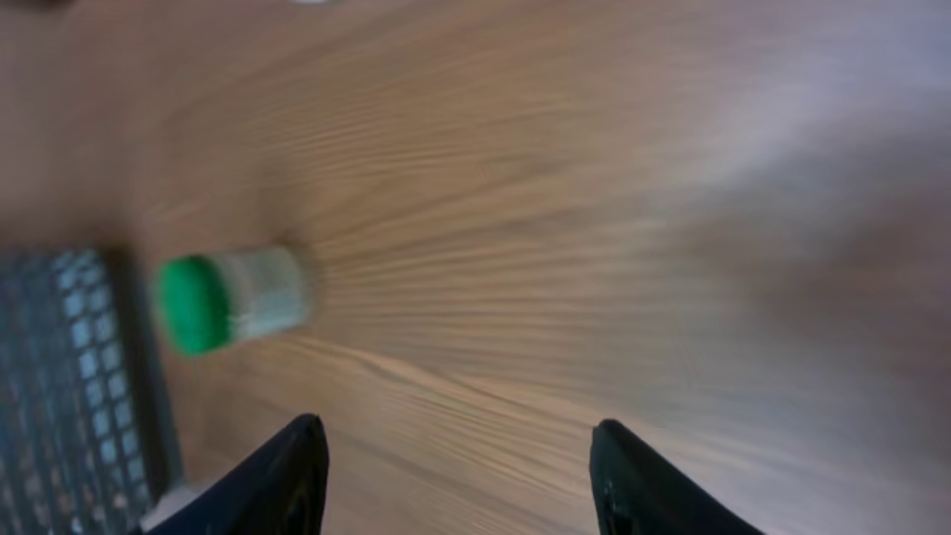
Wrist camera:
How wide is the green lid near (193, 292) from the gripper's point of view? 0.046 m.
How far is the green lid near (193, 292) from where the picture was taken? 0.303 m.
From the camera, how far is the grey slatted basket near (91, 462)? 0.549 m.
